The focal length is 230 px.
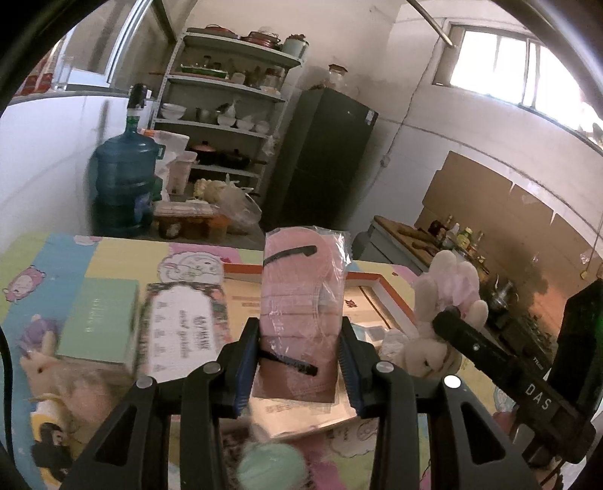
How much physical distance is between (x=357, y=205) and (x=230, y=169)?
1201 mm

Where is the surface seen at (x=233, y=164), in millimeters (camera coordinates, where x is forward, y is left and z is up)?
(1739, 549, 821)

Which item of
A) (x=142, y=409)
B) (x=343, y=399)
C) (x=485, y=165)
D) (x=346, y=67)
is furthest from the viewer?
(x=346, y=67)

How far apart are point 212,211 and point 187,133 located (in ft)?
4.068

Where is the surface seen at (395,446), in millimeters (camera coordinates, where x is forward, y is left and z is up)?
(41, -24, -46)

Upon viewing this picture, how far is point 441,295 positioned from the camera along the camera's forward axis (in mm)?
142

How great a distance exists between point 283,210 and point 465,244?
1412mm

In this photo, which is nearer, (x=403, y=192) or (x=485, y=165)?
(x=485, y=165)

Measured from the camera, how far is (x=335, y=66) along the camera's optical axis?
1.518 meters

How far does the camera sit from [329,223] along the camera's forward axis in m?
2.173

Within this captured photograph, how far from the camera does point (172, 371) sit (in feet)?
0.435

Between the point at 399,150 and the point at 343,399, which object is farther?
the point at 399,150

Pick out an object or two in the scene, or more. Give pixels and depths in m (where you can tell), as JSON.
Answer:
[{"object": "mint green box", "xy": [102, 320]}, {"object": "dark fridge", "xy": [324, 166], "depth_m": 1.782}, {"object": "floral tissue pack", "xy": [181, 328], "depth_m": 0.165}, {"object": "colourful mat", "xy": [38, 264]}, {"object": "small plush toy", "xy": [49, 373]}, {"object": "water jug", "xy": [124, 185]}]

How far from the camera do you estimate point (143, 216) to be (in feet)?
2.445

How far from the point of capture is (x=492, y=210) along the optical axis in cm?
100.8

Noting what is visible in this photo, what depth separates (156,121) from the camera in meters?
1.208

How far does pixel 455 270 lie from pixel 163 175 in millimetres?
1251

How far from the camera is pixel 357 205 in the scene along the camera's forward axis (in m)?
2.106
